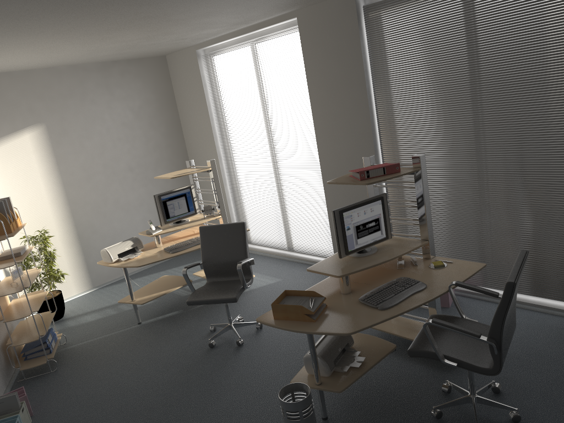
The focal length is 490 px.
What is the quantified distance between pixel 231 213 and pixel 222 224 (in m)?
2.51

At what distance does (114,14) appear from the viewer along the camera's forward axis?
3746 mm

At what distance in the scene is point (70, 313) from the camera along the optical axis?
6.08 meters

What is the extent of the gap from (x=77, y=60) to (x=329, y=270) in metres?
4.45

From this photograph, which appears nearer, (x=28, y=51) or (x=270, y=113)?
(x=28, y=51)

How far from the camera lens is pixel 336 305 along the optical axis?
11.1 ft

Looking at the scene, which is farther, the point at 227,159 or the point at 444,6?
the point at 227,159

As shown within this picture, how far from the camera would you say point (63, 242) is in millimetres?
6483

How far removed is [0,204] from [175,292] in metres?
2.33

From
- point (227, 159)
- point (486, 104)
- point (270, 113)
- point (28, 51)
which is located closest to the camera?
point (486, 104)

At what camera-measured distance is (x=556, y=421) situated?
298 centimetres

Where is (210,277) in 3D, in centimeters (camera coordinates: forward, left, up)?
(490, 71, -67)

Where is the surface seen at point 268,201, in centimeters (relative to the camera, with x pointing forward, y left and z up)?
(665, 18, 14)

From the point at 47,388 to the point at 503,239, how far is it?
432 centimetres

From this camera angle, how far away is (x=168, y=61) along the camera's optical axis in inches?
287

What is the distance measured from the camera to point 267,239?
22.7ft

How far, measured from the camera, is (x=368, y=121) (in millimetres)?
4970

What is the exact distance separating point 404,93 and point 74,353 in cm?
420

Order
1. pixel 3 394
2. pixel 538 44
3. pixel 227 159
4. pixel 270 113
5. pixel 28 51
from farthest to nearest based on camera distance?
pixel 227 159 → pixel 270 113 → pixel 28 51 → pixel 3 394 → pixel 538 44

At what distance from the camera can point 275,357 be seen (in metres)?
4.25

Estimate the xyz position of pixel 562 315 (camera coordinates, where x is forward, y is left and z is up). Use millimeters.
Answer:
(4082, -2341, -868)

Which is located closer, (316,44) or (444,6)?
(444,6)

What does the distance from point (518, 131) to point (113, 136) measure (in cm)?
516
